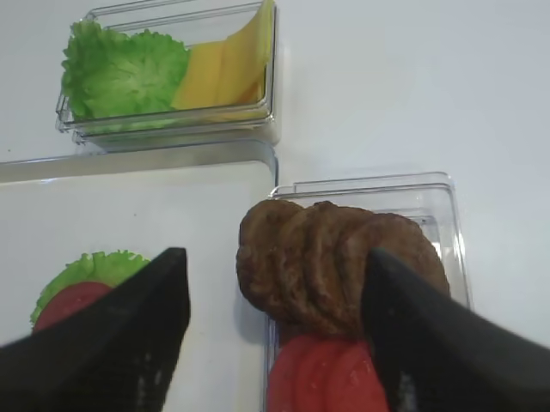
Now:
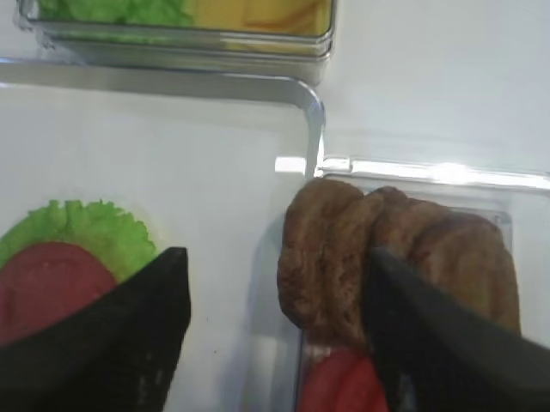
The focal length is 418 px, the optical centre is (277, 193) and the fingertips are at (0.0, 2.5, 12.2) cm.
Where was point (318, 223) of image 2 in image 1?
[265, 228]
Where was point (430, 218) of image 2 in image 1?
[353, 217]
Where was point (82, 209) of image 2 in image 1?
[104, 258]
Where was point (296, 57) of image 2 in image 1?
[249, 122]
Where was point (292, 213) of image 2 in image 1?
[244, 221]
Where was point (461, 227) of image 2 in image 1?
[377, 220]
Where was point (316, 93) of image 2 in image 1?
[271, 148]
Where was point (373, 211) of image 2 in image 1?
[309, 217]
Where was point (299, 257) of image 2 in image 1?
[249, 250]
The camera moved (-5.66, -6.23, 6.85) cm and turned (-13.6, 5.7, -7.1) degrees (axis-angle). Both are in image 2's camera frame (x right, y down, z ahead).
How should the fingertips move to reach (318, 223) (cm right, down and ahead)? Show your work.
In image 1: (265, 228)
Lens distortion: small
With the camera's turn undone = (265, 228) rotated by (13.6, -5.7, 7.1) degrees = (225, 124)
Shift in y = 124 - 223 = -99 px
Pixels from centre = 124 - 193 = -69 px
Depth = (focal length · move down - pixels from centre · move ahead) / shift = (418 · (-6.23) - (-69) · 6.85) / (-99) = (-2604.14 - (-472.65)) / (-99) = -2131.49 / (-99) = 21.5 cm
Right of the camera = (x - centre x) · depth / focal length = (318 - 277) · 21.5 / 418 = 2.1 cm
Down from the camera = (y - centre y) · depth / focal length = (223 - 193) · 21.5 / 418 = 1.5 cm
Offset = (right, down, depth) - fingertips = (2.1, 1.5, 21.5) - (0.0, 2.5, 12.2) = (2.1, -1.0, 9.3) cm
If I closed now, would that point be between the fingertips? no
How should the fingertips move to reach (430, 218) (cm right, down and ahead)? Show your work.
In image 1: (353, 217)
Lens distortion: small
With the camera's turn undone = (353, 217) rotated by (13.6, -5.7, 7.1) degrees = (314, 124)
Shift in x = 314 - 430 = -116 px
Pixels from centre = 314 - 277 = 37 px
Depth = (focal length · move right - pixels from centre · move ahead) / shift = (418 · (-5.66) - 37 · 6.85) / (-116) = (-2365.88 - 253.45) / (-116) = -2619.33 / (-116) = 22.6 cm
Right of the camera = (x - centre x) · depth / focal length = (430 - 277) · 22.6 / 418 = 8.3 cm
Down from the camera = (y - centre y) · depth / focal length = (218 - 193) · 22.6 / 418 = 1.4 cm
Offset = (right, down, depth) - fingertips = (8.3, 1.4, 22.6) - (0.0, 2.5, 12.2) = (8.3, -1.1, 10.4) cm
If I closed now, would that point be between the fingertips? no
